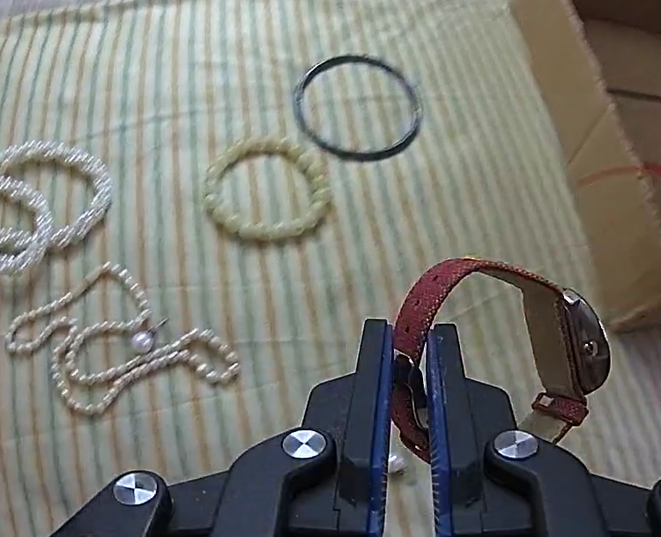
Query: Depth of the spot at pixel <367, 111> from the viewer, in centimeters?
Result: 28.9 centimeters
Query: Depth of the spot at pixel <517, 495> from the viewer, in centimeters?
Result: 7.3 centimeters
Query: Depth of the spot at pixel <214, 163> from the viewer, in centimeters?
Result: 25.9 centimeters
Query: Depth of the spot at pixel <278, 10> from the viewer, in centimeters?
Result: 30.8 centimeters
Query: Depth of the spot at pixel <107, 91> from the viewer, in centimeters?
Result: 26.8 centimeters
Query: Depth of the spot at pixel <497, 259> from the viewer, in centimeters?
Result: 26.4 centimeters
